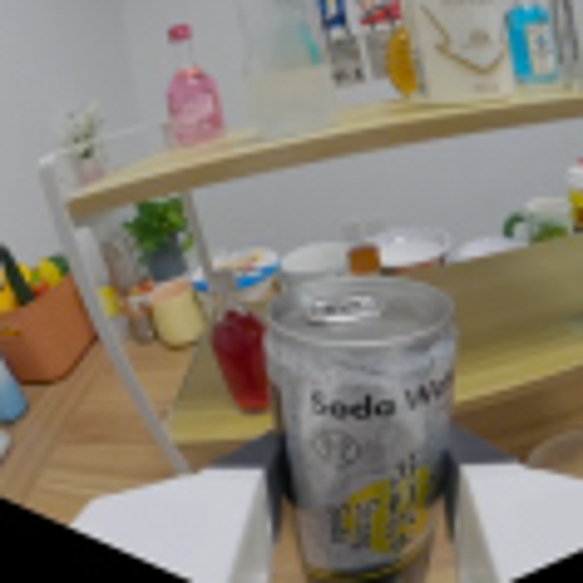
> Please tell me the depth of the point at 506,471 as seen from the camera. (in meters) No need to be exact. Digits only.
0.09
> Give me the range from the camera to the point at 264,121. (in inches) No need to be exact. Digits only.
8
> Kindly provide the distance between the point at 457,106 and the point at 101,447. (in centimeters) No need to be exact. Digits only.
56
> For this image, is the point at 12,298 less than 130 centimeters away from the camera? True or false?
true
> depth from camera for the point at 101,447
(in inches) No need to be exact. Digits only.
20
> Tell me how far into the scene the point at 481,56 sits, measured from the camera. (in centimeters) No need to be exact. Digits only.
17
